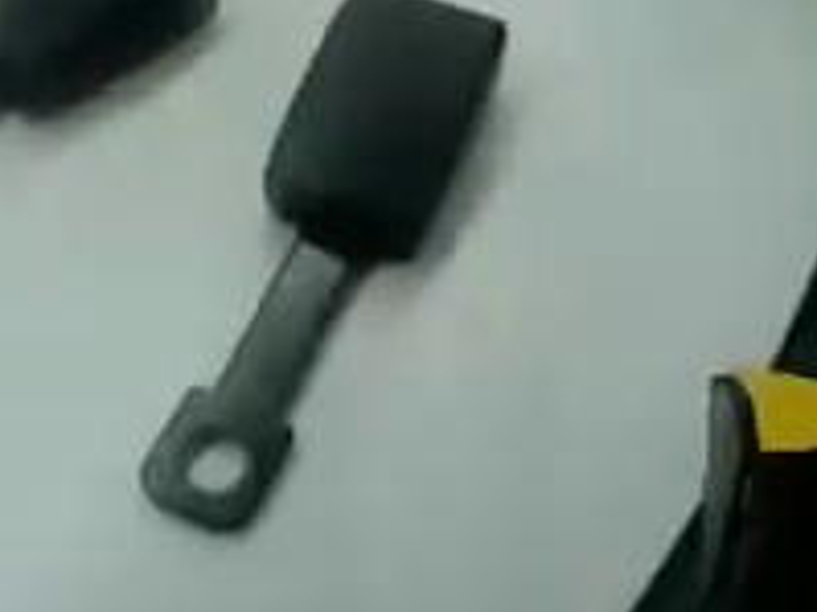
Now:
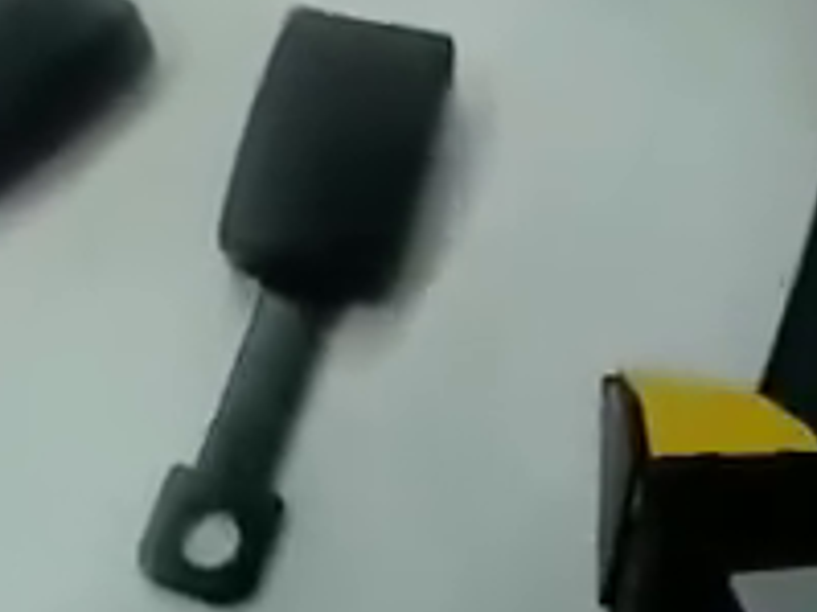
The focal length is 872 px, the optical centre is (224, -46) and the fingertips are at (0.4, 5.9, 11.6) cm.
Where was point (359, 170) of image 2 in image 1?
[405, 135]
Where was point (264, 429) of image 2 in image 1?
[285, 365]
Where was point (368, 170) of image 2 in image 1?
[414, 136]
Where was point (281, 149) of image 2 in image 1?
[332, 108]
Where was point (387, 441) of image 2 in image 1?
[408, 389]
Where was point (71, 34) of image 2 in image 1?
out of view
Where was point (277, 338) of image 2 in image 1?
[307, 283]
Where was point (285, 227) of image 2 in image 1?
[328, 180]
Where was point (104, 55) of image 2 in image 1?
out of view
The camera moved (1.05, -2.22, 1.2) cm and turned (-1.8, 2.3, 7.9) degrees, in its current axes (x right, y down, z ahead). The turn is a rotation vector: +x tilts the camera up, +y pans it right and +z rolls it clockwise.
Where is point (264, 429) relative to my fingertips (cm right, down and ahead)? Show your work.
Match in image 1: (285, 365)
Lens distortion: too large to triangulate
Depth by eye: about 18.5 cm
Right of the camera: about 0.9 cm
Down from the camera: about 11.2 cm
Offset = (right, down, depth) - fingertips = (0.9, 11.2, 18.5) - (0.4, 5.9, 11.6) = (0.5, 5.3, 6.9) cm
Is that point where the fingertips would close? no
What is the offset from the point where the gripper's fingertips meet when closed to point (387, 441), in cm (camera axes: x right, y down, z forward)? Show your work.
Match in image 1: (408, 389)
Lens distortion: too large to triangulate
Depth by eye: about 18.3 cm
Right of the camera: about 3.9 cm
Down from the camera: about 11.6 cm
Offset = (right, down, depth) - fingertips = (3.9, 11.6, 18.3) - (0.4, 5.9, 11.6) = (3.5, 5.7, 6.7) cm
Is that point where the fingertips would close? no
